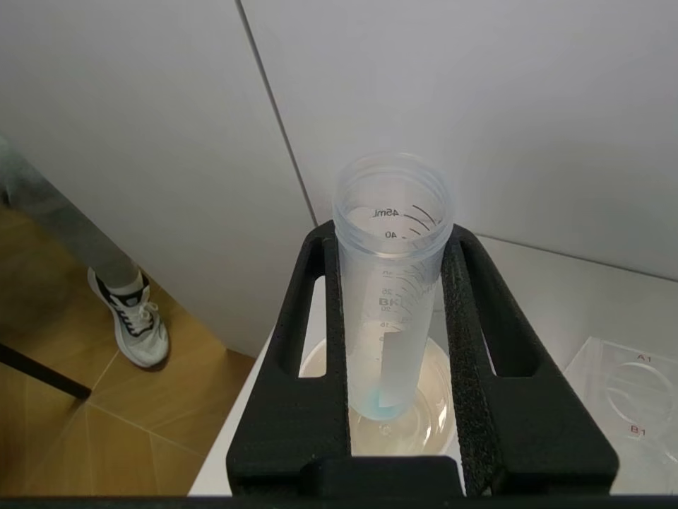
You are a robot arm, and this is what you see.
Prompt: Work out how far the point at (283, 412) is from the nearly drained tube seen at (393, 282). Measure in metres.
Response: About 0.053 m.

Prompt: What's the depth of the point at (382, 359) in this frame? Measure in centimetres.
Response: About 14.4 cm.

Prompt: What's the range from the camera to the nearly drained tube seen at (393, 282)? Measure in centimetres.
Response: About 11.8 cm.

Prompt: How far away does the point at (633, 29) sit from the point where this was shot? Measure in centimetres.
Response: About 19.6 cm.

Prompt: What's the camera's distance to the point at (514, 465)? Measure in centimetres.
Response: About 6.4 cm.

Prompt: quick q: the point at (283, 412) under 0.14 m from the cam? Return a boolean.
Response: True

